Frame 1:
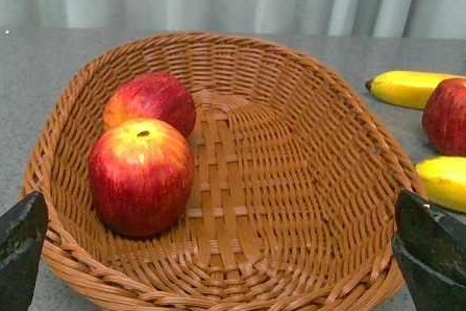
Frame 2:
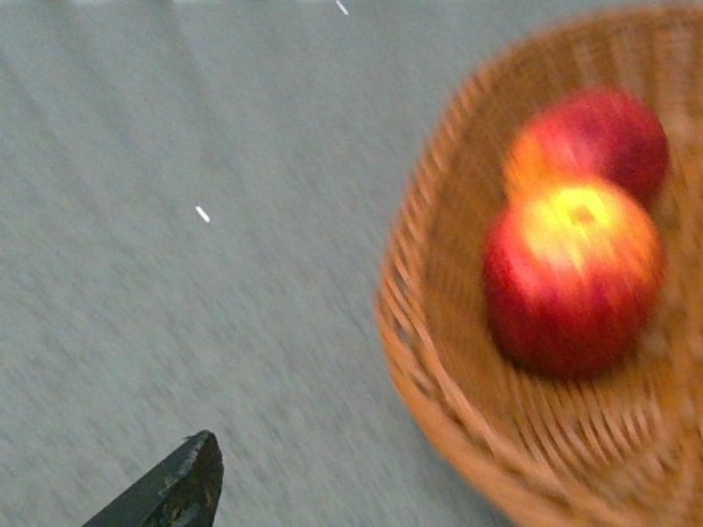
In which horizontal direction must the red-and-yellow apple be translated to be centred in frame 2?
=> Left.
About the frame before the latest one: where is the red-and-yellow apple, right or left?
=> Left.
